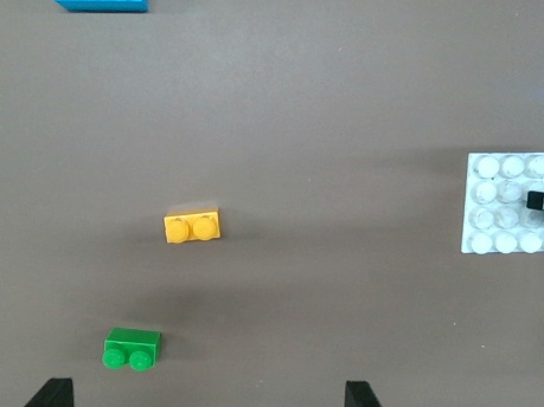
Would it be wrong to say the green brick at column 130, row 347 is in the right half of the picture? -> yes
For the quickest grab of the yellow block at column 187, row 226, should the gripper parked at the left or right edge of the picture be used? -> left
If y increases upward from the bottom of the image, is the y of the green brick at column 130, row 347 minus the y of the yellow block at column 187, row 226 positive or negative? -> negative
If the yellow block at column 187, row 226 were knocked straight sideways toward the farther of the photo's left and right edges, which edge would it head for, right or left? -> right
